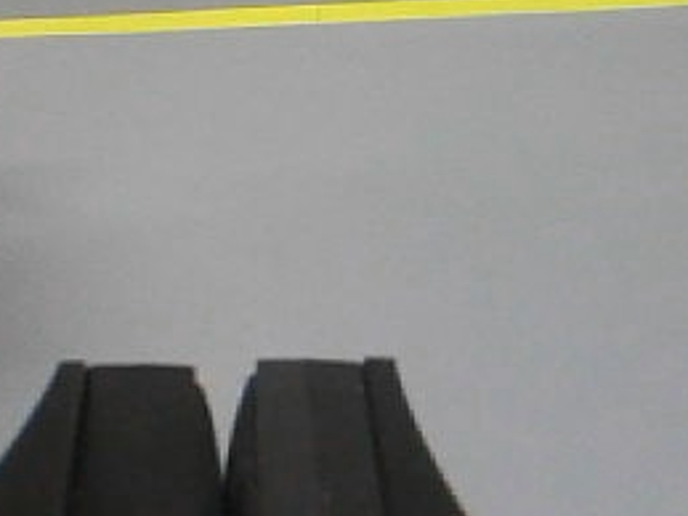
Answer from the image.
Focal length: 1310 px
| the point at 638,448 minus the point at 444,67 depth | -0.49 m |
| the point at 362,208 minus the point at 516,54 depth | -0.23 m |
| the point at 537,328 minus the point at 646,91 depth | -0.31 m |
